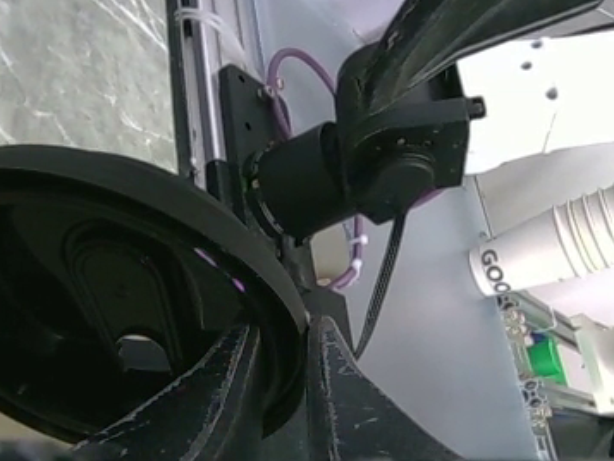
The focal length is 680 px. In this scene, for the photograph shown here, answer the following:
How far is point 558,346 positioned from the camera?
0.946 meters

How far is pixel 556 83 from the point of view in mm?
360

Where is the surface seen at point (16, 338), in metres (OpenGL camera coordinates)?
(-0.069, -0.025, -0.159)

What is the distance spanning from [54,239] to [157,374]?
0.142 feet

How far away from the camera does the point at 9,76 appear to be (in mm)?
320

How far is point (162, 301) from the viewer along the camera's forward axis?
0.154 metres

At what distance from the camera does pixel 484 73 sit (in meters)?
0.368

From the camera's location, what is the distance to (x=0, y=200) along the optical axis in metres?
0.121

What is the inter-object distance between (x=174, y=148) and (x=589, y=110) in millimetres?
236

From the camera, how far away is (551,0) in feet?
0.553

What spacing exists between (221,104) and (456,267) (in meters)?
0.384

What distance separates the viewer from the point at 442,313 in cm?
66.1

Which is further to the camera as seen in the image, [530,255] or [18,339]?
[530,255]

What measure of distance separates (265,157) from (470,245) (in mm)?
447

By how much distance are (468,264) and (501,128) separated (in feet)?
1.439

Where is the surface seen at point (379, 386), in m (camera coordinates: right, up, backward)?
(0.054, -0.116, -0.497)

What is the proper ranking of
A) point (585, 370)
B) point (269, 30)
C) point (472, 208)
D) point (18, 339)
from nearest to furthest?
point (18, 339) < point (269, 30) < point (472, 208) < point (585, 370)

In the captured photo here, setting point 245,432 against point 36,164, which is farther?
point 36,164

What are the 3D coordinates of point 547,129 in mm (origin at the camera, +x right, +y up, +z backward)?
(132, 55, -369)

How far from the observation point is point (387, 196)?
381mm

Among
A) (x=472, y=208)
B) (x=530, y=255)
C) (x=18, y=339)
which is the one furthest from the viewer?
(x=472, y=208)

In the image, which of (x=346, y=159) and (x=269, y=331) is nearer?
(x=269, y=331)

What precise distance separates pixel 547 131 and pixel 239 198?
0.187 meters
